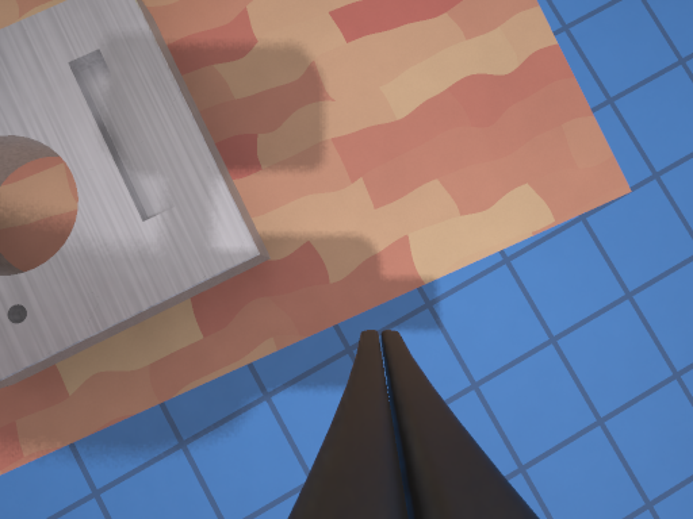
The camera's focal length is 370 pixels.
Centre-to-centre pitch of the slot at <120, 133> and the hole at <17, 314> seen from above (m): 0.071
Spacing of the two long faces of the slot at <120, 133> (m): 0.012
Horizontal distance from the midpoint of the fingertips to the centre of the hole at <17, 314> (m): 0.122
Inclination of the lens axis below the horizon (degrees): 86
